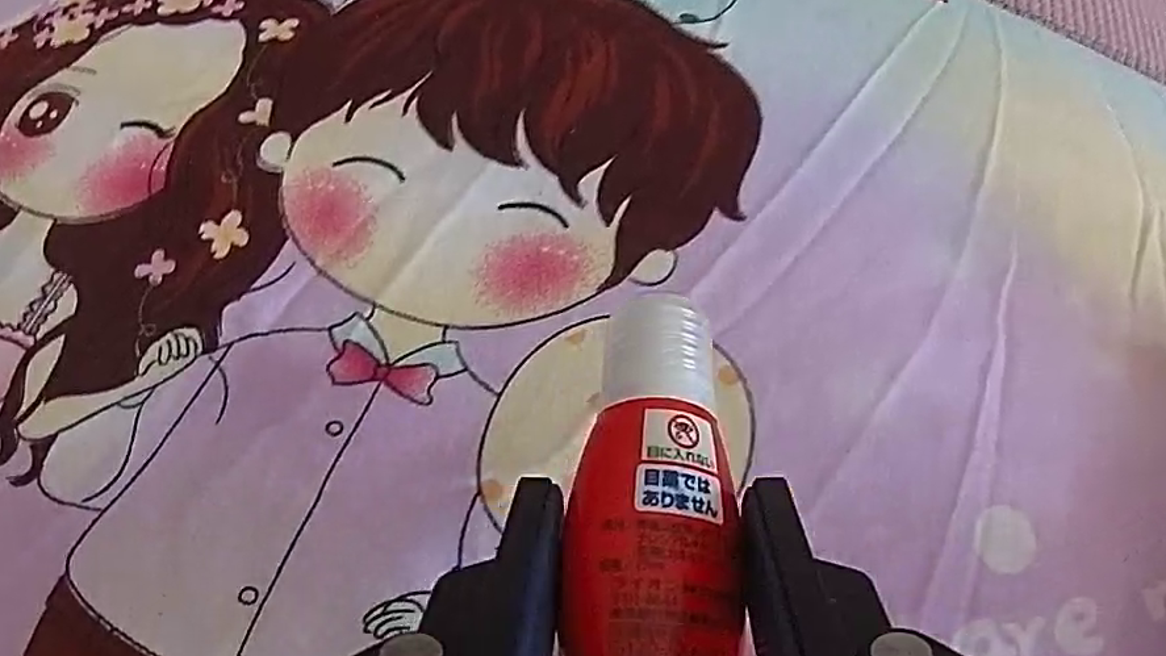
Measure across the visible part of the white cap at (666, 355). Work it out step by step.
True size ≈ 1.8 cm
Edge pixels: (605, 355), (713, 355)
Apparent size = 713 - 605 = 108 px
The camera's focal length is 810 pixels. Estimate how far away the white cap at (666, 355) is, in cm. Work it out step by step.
Distance = focal length × true size / apparent size = 810 × 1.8 / 108 = 13.5 cm
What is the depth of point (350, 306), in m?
0.188
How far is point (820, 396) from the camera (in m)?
0.195
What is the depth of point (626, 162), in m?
0.224
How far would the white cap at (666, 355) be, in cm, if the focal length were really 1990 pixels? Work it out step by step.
Distance = focal length × true size / apparent size = 1990 × 1.8 / 108 = 33.2 cm
